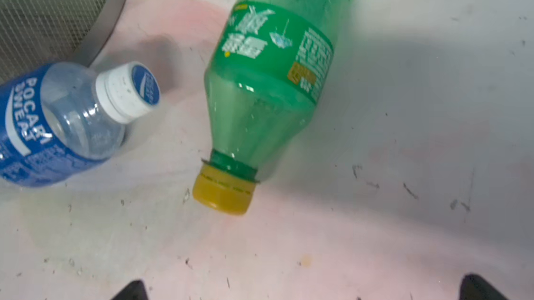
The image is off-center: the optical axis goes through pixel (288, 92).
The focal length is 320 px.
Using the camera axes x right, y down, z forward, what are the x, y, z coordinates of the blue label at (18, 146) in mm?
(-152, 18, 173)
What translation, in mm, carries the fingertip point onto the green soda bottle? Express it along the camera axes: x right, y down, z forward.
(-15, -66, 56)
